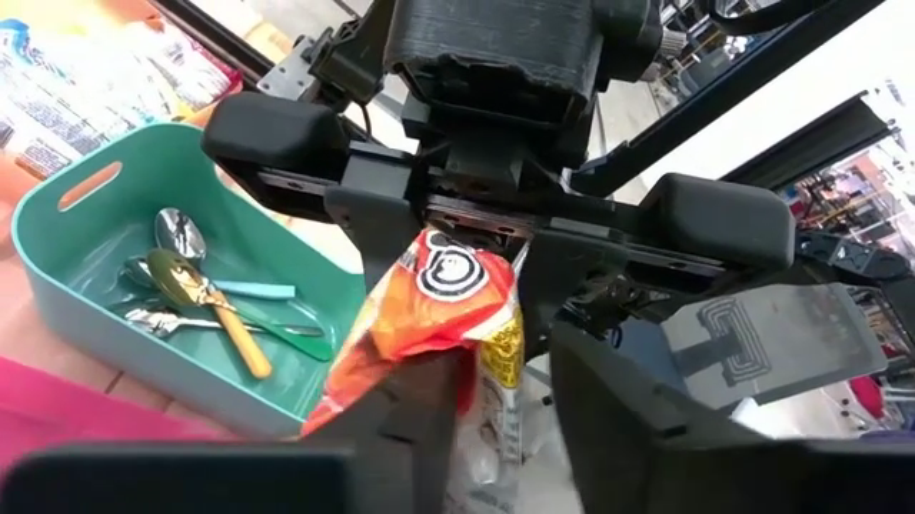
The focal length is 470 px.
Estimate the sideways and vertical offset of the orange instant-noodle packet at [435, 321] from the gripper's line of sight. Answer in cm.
left by 1.5, up by 1.4

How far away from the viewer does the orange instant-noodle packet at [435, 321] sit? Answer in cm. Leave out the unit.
8.9

